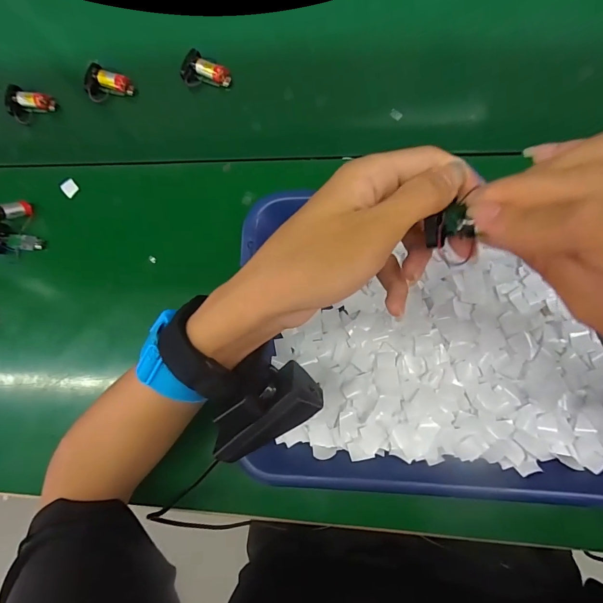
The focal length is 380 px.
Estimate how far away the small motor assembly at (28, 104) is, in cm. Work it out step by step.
Edge pixels: (4, 94), (58, 109)
Physical size: about 6.5 cm
Apparent size = sqrt((58 - 4)^2 + (109 - 94)^2) = 56 px
Distance from the camera = focal length * physical size / apparent size = 380 * 6.5 / 56 = 44.1 cm
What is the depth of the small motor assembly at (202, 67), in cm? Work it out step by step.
Edge pixels: (183, 60), (229, 88)
Physical size: about 5.9 cm
Apparent size = sqrt((229 - 183)^2 + (88 - 60)^2) = 54 px
Distance from the camera = focal length * physical size / apparent size = 380 * 5.9 / 54 = 41.5 cm
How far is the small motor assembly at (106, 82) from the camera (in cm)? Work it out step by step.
Edge pixels: (84, 88), (135, 88)
Physical size: about 5.8 cm
Apparent size = 135 - 84 = 51 px
Distance from the camera = focal length * physical size / apparent size = 380 * 5.8 / 51 = 43.2 cm
